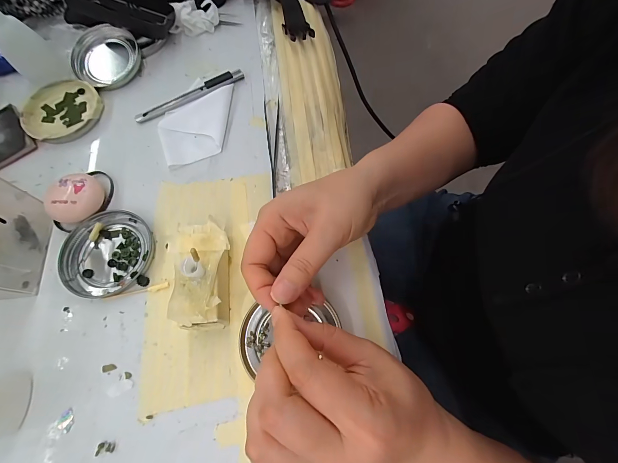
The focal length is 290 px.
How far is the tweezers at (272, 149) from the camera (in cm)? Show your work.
Opposite edges: (275, 102), (274, 197)
Physical span parallel to the image plane ≈ 9.8 cm
Span in pixels = √((275 - 274)² + (197 - 102)²) = 95 px
Distance from the camera = focal length · physical span / span in pixels = 290 · 9.8 / 95 = 29.9 cm
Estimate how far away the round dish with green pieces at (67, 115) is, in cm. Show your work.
Opposite edges: (21, 110), (102, 110)
Physical span parallel to the image plane ≈ 8.9 cm
Span in pixels = 102 - 21 = 81 px
Distance from the camera = focal length · physical span / span in pixels = 290 · 8.9 / 81 = 31.9 cm
